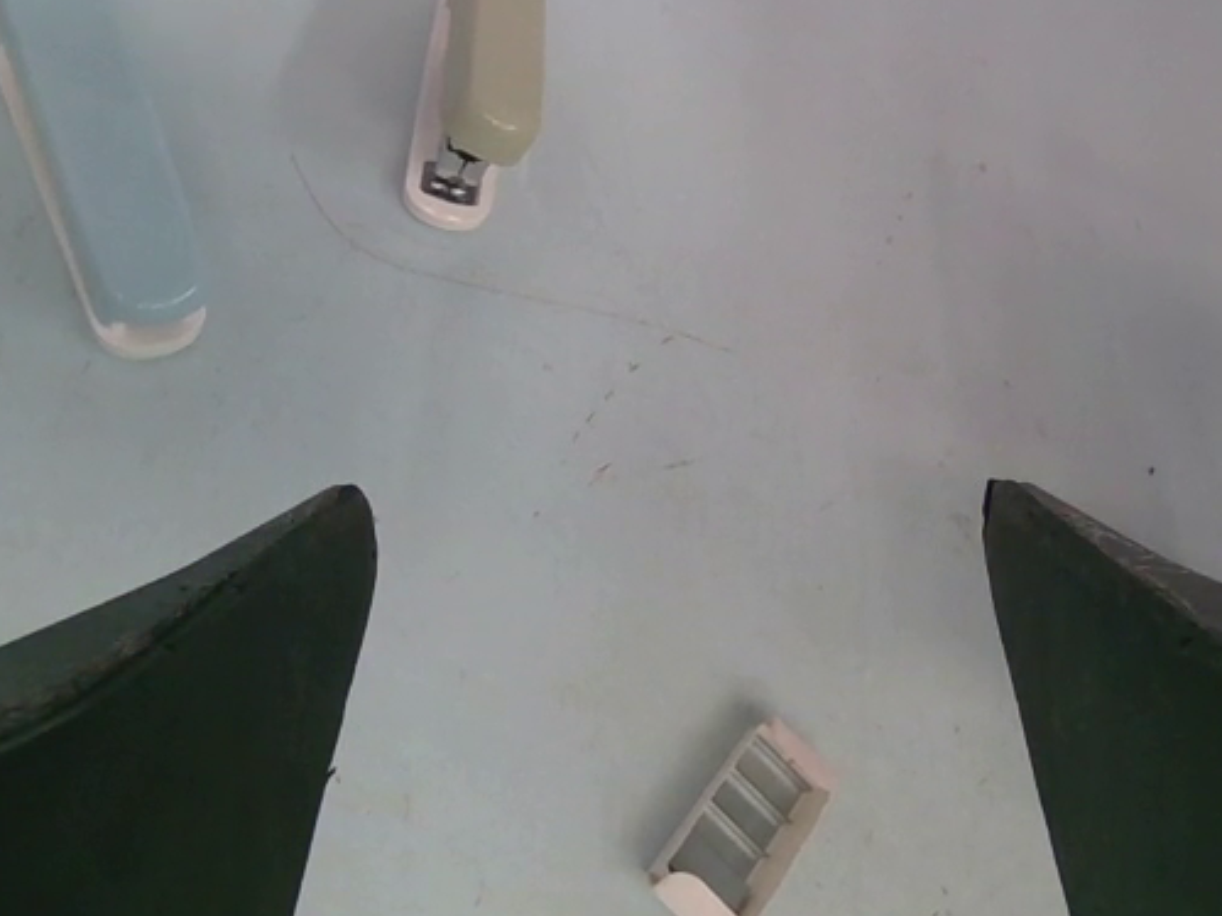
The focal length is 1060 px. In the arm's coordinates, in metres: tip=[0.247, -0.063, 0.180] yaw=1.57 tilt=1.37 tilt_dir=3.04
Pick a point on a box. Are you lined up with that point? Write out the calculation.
Box: at (738, 868)
Going straight down, the gripper lands at: (397, 705)
Gap right in the image ≈ 0.107 m
Gap up in the image ≈ -0.040 m
Image right, in the arm's axes = (cos(yaw), sin(yaw)) = (cos(1.57), sin(1.57)) = (0.001, 1.000)
Image up, in the arm's axes = (-sin(yaw), cos(yaw)) = (-1.000, 0.001)
Move = gap right × image right + gap up × image up = 0.107 × (0.001, 1.000) + (-0.040) × (-1.000, 0.001) = (0.040, 0.107) m
New position = tip + move = (0.247, -0.063) + (0.040, 0.107) = (0.287, 0.044) m
Distance to move = √(0.040² + 0.107²) = 0.114 m
Lined up (within 0.02 m)? 0.114 ≥ 0.02, so no
